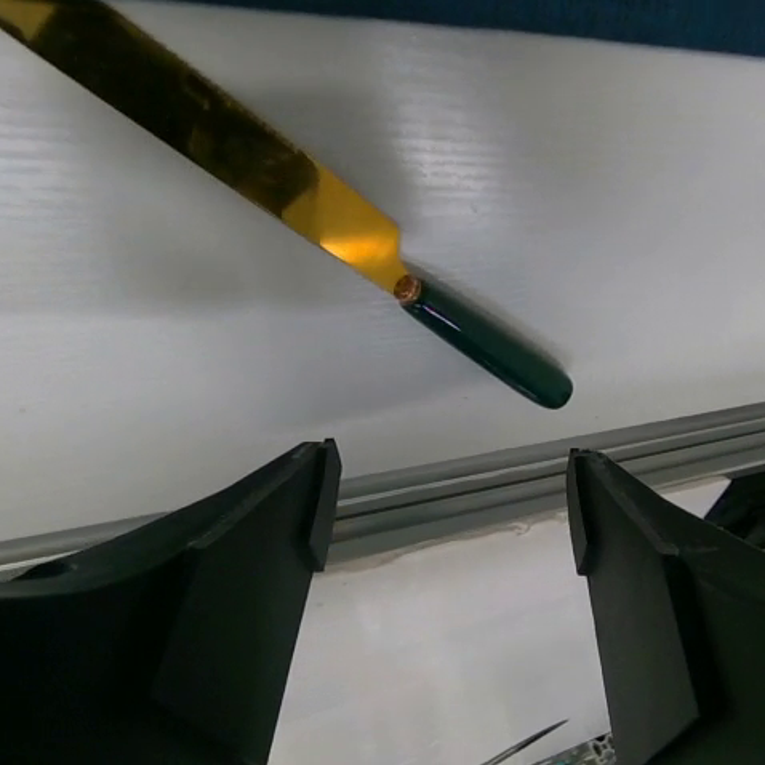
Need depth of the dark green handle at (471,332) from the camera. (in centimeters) That's 19 cm.
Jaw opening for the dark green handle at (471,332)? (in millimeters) Around 13 mm across.
